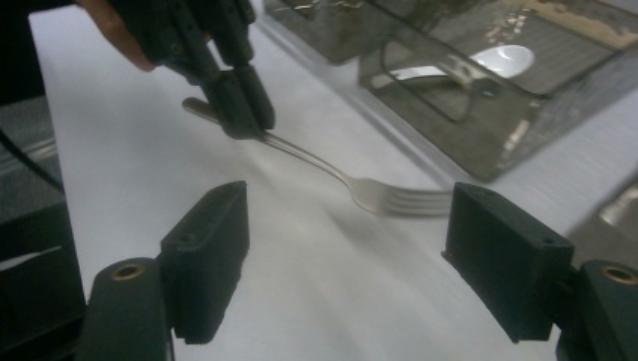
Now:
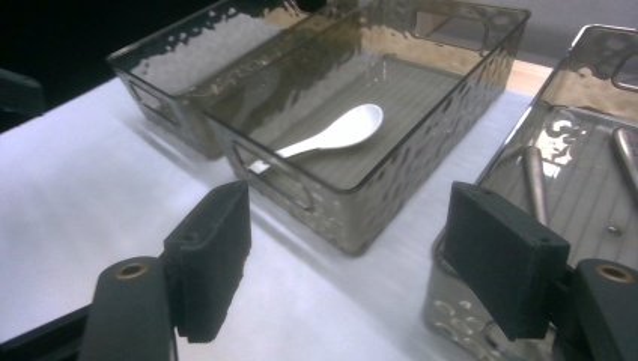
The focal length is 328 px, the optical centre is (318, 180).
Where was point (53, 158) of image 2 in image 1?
hidden
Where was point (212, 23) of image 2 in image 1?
out of view
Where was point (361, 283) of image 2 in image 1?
hidden
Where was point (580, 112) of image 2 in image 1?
out of view
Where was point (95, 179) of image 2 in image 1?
hidden
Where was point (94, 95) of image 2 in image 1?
out of view
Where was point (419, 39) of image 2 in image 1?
out of view
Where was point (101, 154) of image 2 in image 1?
hidden
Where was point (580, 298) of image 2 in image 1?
on the gripper
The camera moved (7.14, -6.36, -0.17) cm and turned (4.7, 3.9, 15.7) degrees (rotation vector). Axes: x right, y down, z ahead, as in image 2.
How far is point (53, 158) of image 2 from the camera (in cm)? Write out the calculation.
Same point in image 1: hidden, so can't triangulate
Depth ≈ 36.6 cm
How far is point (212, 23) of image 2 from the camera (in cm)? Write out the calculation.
Same point in image 1: out of view, so can't triangulate
Depth ≈ 41.8 cm
